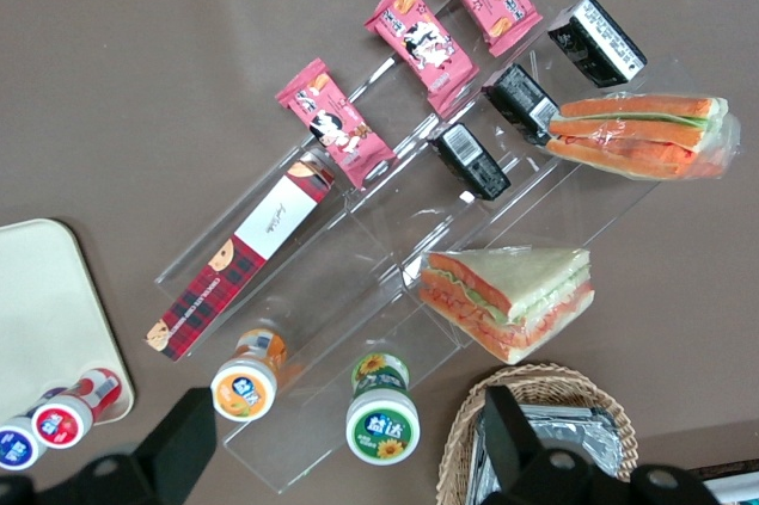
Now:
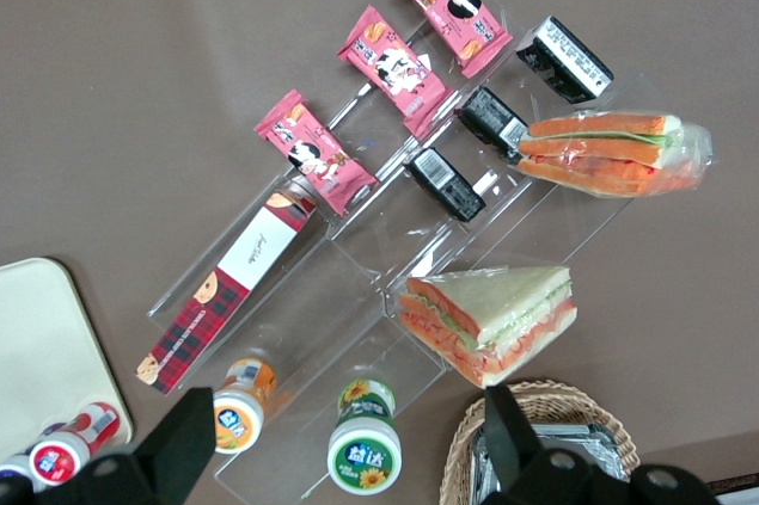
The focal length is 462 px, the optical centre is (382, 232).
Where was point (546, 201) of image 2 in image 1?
[564, 185]
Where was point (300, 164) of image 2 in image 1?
[321, 134]
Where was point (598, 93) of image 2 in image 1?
[630, 77]
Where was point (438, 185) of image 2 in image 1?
[465, 162]
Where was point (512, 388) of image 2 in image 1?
[516, 371]
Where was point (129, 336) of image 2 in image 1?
[134, 302]
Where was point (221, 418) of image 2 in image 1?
[235, 386]
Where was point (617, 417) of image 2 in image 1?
[618, 401]
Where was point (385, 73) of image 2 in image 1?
[413, 46]
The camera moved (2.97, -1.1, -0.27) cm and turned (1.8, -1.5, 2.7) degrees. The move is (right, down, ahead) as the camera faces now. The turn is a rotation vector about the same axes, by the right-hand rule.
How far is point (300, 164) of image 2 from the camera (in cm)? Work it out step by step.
In image 1: (321, 134)
Lens distortion: small
With the camera's turn undone = (321, 134) rotated by (-1.8, 1.5, -2.7) degrees = (329, 152)
Parallax in x = 329 − 300 = 29 px
Pixels from centre = 329 − 382 = -53 px
Depth = (focal length × move right − pixels from centre × move ahead) / parallax = (462 × 2.97 − (-53) × (-0.27)) / 29 = (1372.14 − 14.31) / 29 = 1357.83 / 29 = 46.8 cm
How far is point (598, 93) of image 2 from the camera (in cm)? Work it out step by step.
In image 1: (630, 77)
Lens distortion: small
With the camera's turn undone = (630, 77) rotated by (-1.8, 1.5, -2.7) degrees = (636, 79)
Parallax in x = 636 − 598 = 38 px
Pixels from centre = 636 − 382 = 254 px
Depth = (focal length × move right − pixels from centre × move ahead) / parallax = (462 × 2.97 − 254 × (-0.27)) / 38 = (1372.14 − (-68.58)) / 38 = 1440.72 / 38 = 37.9 cm
